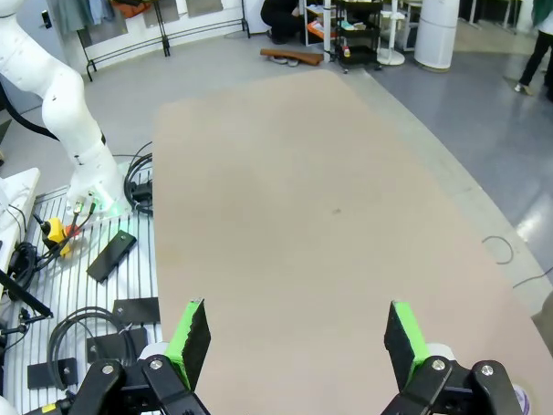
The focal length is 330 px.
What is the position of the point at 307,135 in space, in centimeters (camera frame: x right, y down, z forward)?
(7.6, -17.6, 78.9)

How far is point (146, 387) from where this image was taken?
0.09m

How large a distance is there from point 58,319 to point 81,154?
16.46 inches

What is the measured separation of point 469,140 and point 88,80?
4144 mm

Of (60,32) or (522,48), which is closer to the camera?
(60,32)

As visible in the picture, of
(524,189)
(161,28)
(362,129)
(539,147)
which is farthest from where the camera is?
(161,28)

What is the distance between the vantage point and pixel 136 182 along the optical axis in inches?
36.13

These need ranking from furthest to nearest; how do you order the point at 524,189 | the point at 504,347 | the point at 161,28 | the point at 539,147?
the point at 161,28, the point at 539,147, the point at 524,189, the point at 504,347

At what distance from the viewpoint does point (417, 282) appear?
508mm

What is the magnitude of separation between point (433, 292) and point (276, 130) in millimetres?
528

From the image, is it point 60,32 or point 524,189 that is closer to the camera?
point 524,189

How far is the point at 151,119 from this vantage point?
100.63 inches

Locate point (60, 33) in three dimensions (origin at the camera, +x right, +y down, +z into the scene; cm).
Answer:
(-241.4, -196.3, 275.5)

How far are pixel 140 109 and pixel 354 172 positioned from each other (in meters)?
2.57

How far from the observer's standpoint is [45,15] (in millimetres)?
2409

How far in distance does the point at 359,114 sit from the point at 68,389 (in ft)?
3.19

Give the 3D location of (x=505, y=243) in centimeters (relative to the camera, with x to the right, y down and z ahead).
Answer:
(127.9, 19.3, 153.1)

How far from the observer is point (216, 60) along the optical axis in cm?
323.2

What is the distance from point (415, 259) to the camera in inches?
21.09

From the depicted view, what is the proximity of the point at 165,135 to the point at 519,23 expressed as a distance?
6580 millimetres

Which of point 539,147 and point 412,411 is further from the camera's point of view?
point 539,147

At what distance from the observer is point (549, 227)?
5.125 ft

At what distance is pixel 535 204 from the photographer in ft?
5.55
